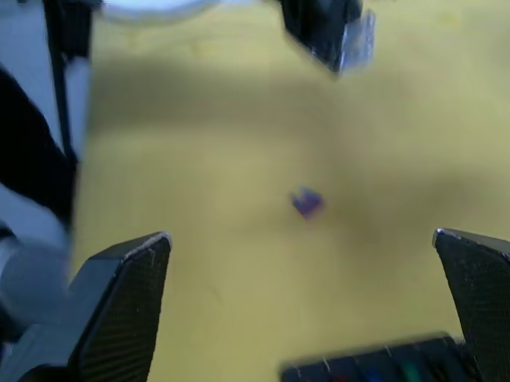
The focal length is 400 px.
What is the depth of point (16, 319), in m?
0.354
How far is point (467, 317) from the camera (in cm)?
8.9
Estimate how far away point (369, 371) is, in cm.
17.5
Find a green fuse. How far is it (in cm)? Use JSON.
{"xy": [414, 381], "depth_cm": 17.1}
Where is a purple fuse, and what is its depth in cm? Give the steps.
Position in the image: (307, 202)
Endpoints: (299, 193), (317, 211)
Span in pixels = sqrt((317 - 299)^2 + (211 - 193)^2) = 25 px
Physical span: about 1.6 cm
Depth = focal length * physical span / span in pixels = 400 * 1.6 / 25 = 25.6 cm
